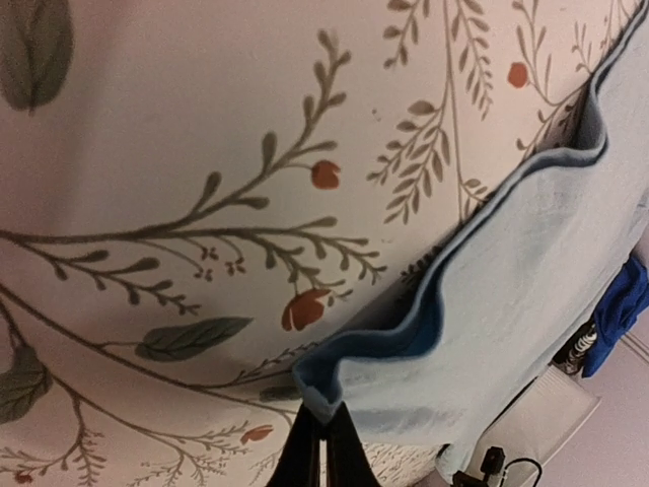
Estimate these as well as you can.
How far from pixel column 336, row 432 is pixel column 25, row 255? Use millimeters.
The actual distance between pixel column 25, row 255 and pixel column 336, row 432 is close to 73 millimeters.
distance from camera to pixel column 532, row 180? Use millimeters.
The z-distance from the camera to pixel column 532, row 180 is 102 millimeters.
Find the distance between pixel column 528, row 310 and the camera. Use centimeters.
The depth of pixel column 528, row 310 is 19.6 centimeters.
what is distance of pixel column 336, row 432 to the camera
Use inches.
In camera coordinates, pixel column 336, row 432 has a depth of 2.9 inches.
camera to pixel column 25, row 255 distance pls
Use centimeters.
Seen from the camera, pixel column 25, row 255 lies at a depth of 3.8 centimeters.
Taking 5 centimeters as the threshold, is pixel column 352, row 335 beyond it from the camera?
yes
